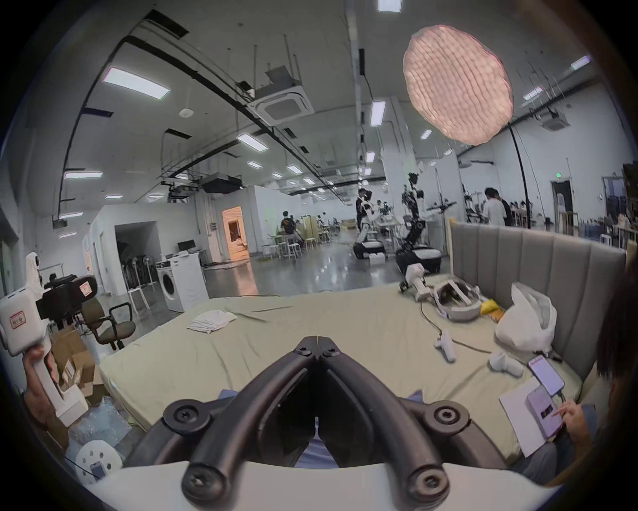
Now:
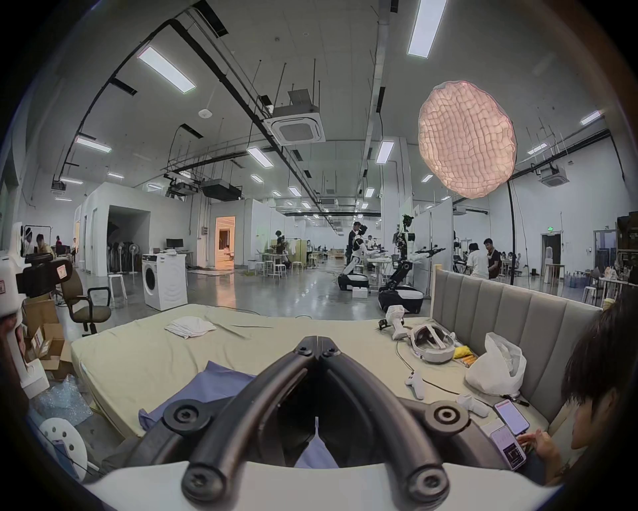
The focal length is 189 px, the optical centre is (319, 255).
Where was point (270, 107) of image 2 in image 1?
[251, 91]
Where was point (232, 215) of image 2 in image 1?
[237, 206]
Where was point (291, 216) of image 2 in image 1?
[297, 194]
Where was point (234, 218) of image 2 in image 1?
[240, 208]
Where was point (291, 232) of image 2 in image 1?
[300, 210]
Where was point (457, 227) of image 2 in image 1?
[464, 180]
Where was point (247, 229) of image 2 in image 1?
[254, 216]
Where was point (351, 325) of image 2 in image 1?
[372, 292]
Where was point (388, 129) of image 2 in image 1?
[377, 90]
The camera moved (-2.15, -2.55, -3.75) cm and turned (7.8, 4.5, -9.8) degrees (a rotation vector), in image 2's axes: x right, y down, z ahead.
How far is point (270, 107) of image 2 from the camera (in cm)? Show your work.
In image 1: (251, 91)
Lens distortion: too large to triangulate
Depth by eye ≈ 441.2 cm
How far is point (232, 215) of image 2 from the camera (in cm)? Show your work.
In image 1: (237, 206)
Lens distortion: too large to triangulate
Depth by eye ≈ 753.1 cm
